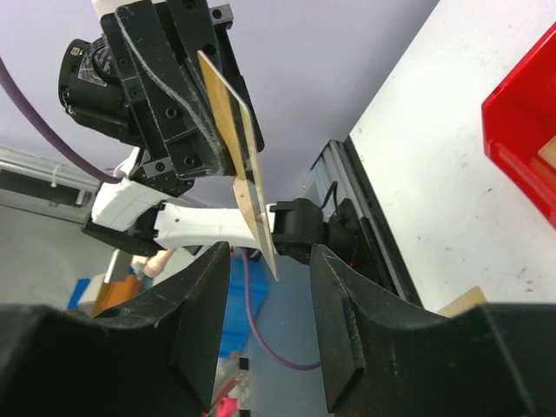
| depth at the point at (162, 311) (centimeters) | 7.4 |
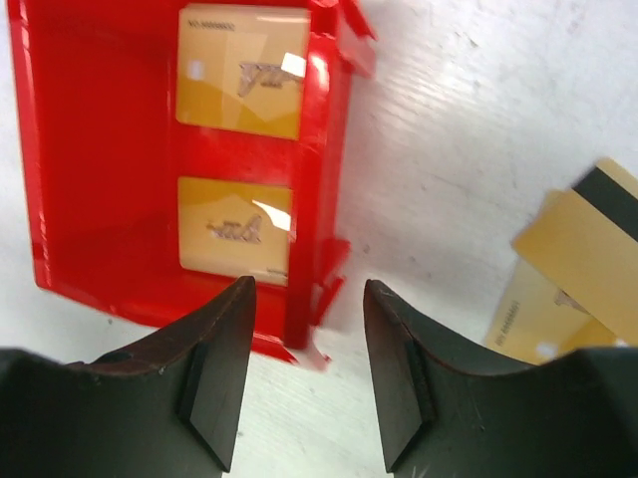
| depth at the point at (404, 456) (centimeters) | 8.5 |
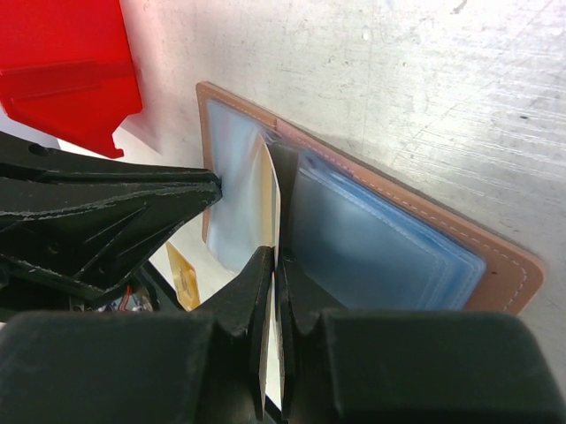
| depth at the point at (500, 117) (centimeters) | 8.0 |
